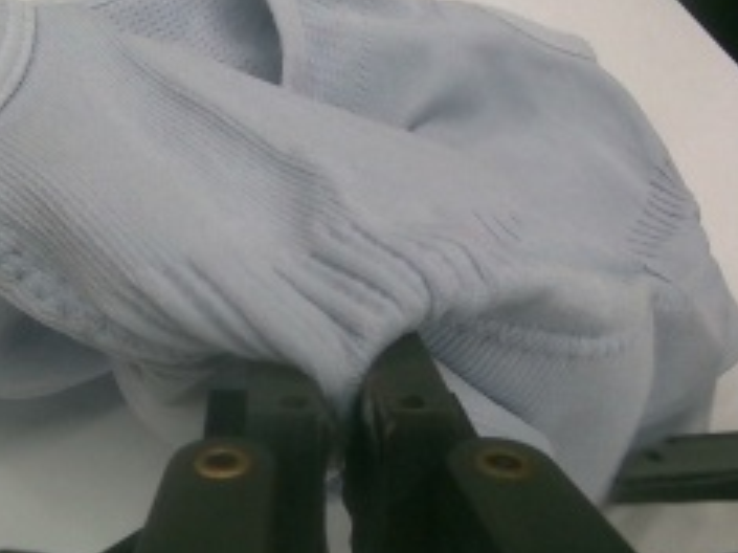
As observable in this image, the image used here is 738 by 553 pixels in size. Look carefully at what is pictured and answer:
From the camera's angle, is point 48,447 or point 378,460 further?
point 48,447

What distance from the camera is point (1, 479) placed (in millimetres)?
148

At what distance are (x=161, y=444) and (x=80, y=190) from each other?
9.8cm

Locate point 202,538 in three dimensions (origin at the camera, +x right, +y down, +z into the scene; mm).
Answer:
(-15, 24, 59)

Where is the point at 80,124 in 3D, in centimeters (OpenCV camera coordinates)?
(-4.4, -2.4, 10.1)

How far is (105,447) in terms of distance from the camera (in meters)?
0.16

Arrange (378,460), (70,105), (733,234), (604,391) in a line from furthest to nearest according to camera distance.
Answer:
(733,234)
(604,391)
(70,105)
(378,460)

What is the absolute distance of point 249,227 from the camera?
0.10 metres

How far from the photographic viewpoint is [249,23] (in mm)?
243

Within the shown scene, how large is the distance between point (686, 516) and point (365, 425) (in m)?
0.22

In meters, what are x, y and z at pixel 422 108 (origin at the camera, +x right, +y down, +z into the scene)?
(0.016, -0.054, 0.229)

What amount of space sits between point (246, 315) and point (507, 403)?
0.218 feet

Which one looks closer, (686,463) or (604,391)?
(604,391)

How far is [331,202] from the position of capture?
106 millimetres

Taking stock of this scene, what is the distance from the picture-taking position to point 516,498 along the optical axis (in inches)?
2.68

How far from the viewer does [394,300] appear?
0.10m

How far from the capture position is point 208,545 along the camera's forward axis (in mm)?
58

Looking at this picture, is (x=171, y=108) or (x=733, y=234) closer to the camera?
(x=171, y=108)

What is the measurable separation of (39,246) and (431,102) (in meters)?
0.16

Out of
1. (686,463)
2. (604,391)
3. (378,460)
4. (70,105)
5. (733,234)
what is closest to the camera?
(378,460)

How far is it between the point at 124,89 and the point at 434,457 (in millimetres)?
79

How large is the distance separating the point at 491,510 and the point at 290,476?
0.02 metres

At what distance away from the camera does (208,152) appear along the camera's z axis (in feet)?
0.36
